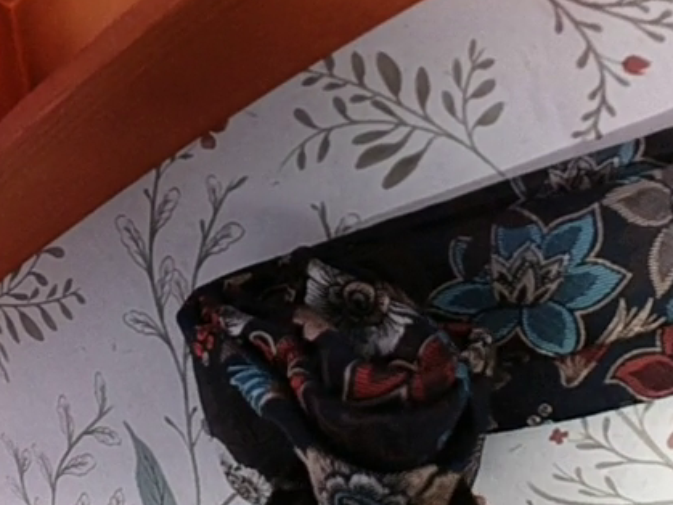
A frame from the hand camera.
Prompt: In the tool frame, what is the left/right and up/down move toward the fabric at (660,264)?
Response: right by 5.7 cm and up by 3.1 cm

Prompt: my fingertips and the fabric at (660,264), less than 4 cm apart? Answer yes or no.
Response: no

